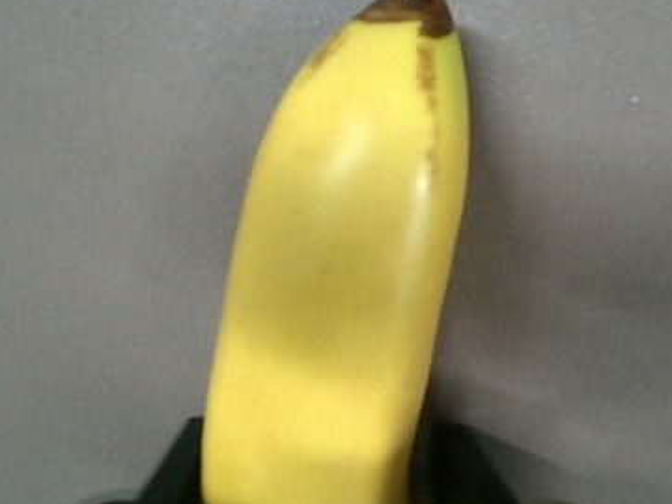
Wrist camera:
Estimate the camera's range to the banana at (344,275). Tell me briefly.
Around 12.3 cm.

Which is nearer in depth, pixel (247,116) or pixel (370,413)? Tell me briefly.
Going with pixel (370,413).

